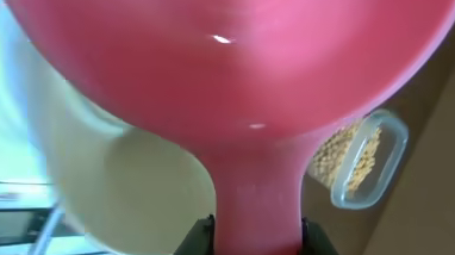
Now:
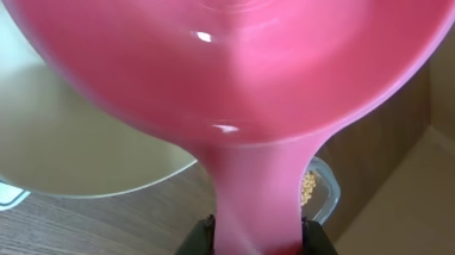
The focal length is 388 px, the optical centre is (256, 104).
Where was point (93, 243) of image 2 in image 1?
hidden
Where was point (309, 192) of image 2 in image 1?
[376, 140]
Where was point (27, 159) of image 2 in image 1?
[158, 229]
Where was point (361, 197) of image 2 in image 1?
[420, 122]
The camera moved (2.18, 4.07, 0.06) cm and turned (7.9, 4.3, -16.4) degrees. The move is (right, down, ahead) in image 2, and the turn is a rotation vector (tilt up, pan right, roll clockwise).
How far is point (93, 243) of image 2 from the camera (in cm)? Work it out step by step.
Same point in image 1: hidden, so can't triangulate
Estimated depth ≈ 35.2 cm
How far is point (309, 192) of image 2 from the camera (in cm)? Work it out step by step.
Same point in image 1: (376, 140)
Lens distortion: small
Without the rotation = (376, 140) rotated by (-7.9, -4.3, 16.4) degrees = (325, 222)
Shift in y = 222 - 192 = 30 px
Pixels from centre = 222 - 104 = 118 px
Depth = (focal length * move down - pixels from centre * move ahead) / shift = (388 * 4.07 - 118 * 0.06) / 30 = (1579.16 - 7.08) / 30 = 1572.08 / 30 = 52.4 cm
